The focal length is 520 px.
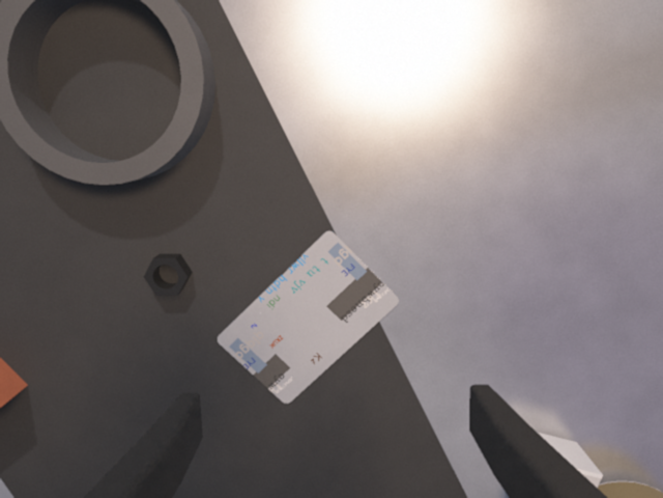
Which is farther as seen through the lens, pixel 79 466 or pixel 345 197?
pixel 79 466

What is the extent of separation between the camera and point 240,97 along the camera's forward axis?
0.254 metres

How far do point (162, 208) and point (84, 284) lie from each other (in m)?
0.059

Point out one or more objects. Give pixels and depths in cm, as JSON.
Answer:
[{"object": "card", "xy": [308, 317], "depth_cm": 27.7}, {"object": "nut", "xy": [157, 280], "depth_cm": 26.8}]

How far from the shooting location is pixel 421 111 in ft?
0.839

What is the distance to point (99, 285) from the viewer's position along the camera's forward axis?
274 mm

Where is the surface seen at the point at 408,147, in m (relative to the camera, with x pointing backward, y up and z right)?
(-0.259, 0.050, 0.038)

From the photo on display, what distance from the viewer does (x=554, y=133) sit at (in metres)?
0.258

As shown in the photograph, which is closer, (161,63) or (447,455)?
(161,63)

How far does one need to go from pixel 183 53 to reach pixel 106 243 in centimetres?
10.6

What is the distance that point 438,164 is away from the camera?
26.1cm

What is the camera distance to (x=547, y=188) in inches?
10.38

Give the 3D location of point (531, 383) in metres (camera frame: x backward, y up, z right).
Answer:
(-0.286, -0.074, 0.110)

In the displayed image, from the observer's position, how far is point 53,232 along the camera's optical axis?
26.8 cm

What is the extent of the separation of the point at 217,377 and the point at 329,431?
7.0 centimetres

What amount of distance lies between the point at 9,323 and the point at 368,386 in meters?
0.195

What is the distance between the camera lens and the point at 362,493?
0.300m
